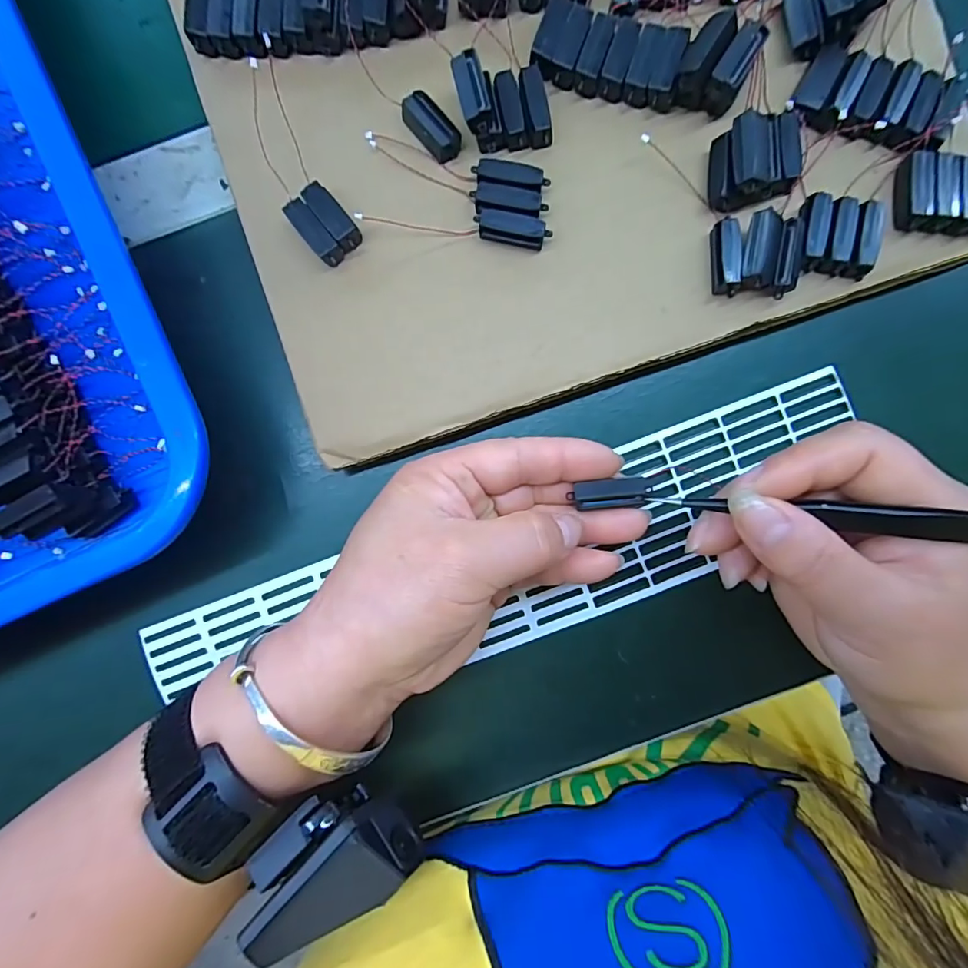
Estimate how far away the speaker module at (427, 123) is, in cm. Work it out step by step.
Endpoints: (405, 97), (457, 157)
Real size ≈ 3.3 cm
Size in the image = sqrt((457 - 405)^2 + (157 - 97)^2) = 79 px
Focal length ≈ 500 px
Depth = focal length * real size / size in the image = 500 * 3.3 / 79 = 20.9 cm
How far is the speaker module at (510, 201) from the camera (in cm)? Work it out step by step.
Endpoints: (473, 201), (547, 204)
Real size ≈ 3.1 cm
Size in the image = sqrt((547 - 473)^2 + (204 - 201)^2) = 74 px
Depth = focal length * real size / size in the image = 500 * 3.1 / 74 = 20.9 cm
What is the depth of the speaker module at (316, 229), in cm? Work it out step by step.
Endpoints: (288, 201), (338, 264)
Real size ≈ 3.3 cm
Size in the image = sqrt((338 - 288)^2 + (264 - 201)^2) = 80 px
Depth = focal length * real size / size in the image = 500 * 3.3 / 80 = 20.6 cm
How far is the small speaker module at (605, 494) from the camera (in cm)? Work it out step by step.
Endpoints: (568, 494), (652, 489)
Real size ≈ 3.3 cm
Size in the image = sqrt((652 - 568)^2 + (494 - 489)^2) = 84 px
Depth = focal length * real size / size in the image = 500 * 3.3 / 84 = 19.6 cm
